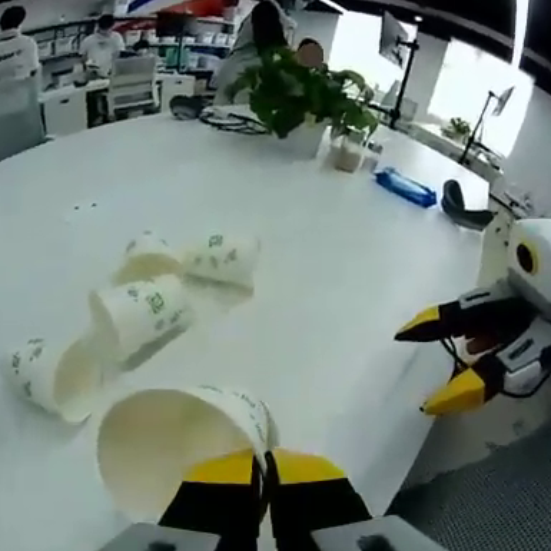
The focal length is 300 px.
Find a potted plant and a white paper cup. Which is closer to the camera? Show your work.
Potted plant: at (298, 100), depth ≈ 60.5 cm
White paper cup: at (225, 258), depth ≈ 33.0 cm
Comparison: 33.0 < 60.5
Closer: white paper cup
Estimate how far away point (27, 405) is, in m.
0.224
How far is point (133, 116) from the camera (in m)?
2.279
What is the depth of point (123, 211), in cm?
45.8
